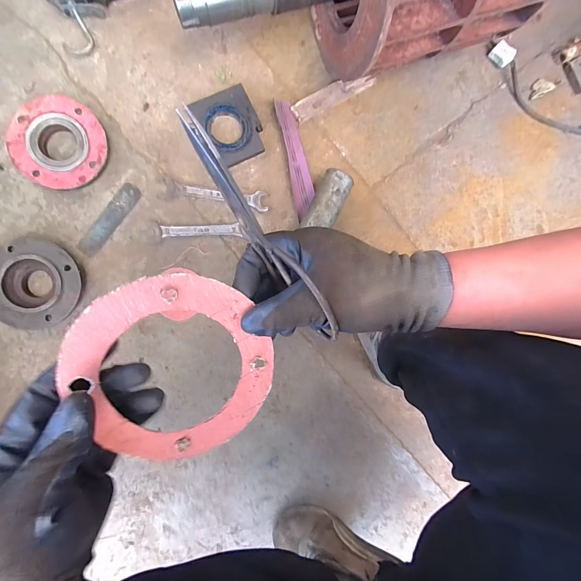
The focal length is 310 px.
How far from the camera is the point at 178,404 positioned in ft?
1.95

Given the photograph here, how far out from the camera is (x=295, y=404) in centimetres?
63.2

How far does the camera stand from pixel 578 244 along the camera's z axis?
225 millimetres

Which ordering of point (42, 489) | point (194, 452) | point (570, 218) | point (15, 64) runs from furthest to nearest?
point (570, 218) > point (15, 64) > point (194, 452) > point (42, 489)

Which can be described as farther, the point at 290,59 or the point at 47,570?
the point at 290,59

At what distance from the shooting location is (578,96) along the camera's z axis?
2.292ft

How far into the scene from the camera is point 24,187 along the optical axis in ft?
1.81

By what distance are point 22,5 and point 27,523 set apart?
31.86 inches

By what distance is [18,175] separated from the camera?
55.1 cm

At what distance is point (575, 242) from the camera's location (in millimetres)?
227

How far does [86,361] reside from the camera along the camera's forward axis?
218 mm

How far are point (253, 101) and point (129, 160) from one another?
0.27m

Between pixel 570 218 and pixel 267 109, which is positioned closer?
pixel 267 109

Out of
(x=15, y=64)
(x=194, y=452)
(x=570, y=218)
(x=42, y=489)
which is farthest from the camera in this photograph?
(x=570, y=218)

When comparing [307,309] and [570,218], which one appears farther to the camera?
[570,218]

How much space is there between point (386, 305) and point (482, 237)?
1.940ft

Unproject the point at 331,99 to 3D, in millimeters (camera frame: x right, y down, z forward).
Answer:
(82, -380, 613)

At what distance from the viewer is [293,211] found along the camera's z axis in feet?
2.04

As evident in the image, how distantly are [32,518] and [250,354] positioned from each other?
0.16 m

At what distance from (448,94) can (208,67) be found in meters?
0.51

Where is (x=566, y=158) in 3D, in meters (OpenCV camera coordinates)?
(0.637, -0.305, 0.710)

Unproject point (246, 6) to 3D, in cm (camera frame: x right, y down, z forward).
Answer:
(-6.5, -41.8, 45.4)

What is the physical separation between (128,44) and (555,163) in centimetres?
93.3
